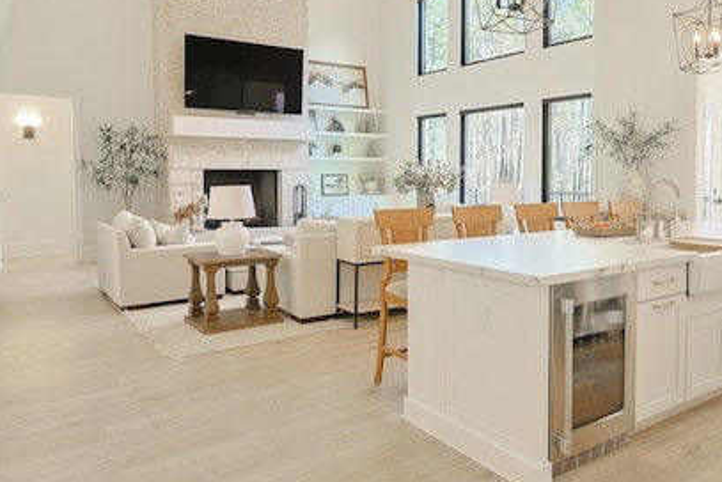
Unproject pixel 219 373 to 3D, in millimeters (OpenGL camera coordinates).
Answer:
(-874, -818, -4006)

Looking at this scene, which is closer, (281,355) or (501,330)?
(501,330)

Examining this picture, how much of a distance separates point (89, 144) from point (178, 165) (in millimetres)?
1287

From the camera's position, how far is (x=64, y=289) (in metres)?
6.98

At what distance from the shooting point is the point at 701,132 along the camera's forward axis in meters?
6.56

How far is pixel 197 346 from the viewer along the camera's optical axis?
4576 mm

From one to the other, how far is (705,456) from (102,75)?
8959mm

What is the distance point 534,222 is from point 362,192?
728cm

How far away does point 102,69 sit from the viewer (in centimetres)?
907

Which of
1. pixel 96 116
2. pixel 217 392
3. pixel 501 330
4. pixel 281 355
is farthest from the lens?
pixel 96 116

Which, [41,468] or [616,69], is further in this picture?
[616,69]

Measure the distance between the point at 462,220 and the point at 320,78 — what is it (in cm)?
746

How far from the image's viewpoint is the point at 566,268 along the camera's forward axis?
2.43 m

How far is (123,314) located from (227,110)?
4.48m

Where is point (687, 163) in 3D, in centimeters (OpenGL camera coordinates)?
(377, 89, -663)

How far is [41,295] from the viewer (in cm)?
672

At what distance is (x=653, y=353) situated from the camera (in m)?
2.78

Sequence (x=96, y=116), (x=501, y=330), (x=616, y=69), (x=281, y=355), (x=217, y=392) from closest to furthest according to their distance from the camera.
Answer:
1. (x=501, y=330)
2. (x=217, y=392)
3. (x=281, y=355)
4. (x=616, y=69)
5. (x=96, y=116)

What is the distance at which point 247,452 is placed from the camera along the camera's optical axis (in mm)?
2895

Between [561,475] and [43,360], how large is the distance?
11.5 feet

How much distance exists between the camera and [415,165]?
392 inches

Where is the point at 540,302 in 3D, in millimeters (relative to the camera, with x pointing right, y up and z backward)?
(704, -238, -2343)

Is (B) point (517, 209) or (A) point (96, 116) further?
(A) point (96, 116)
